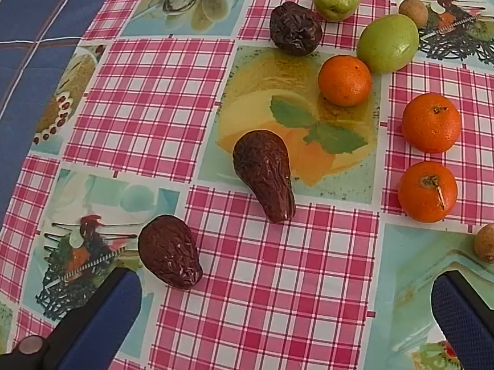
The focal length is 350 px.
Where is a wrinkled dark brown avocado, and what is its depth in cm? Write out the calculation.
Location: (260, 153)
Endpoints: (256, 130), (269, 220)
Apparent size = √((269 − 256)² + (220 − 130)²) = 91 px
Physical size ≈ 5.3 cm
Distance = focal length × physical size ÷ apparent size = 350 × 5.3 ÷ 91 = 20.4 cm
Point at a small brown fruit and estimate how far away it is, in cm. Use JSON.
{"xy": [491, 241], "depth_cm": 17.6}
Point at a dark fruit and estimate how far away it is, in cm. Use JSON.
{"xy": [294, 28], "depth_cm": 23.0}
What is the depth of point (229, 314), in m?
0.192
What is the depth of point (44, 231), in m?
0.222
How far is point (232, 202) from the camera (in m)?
0.220
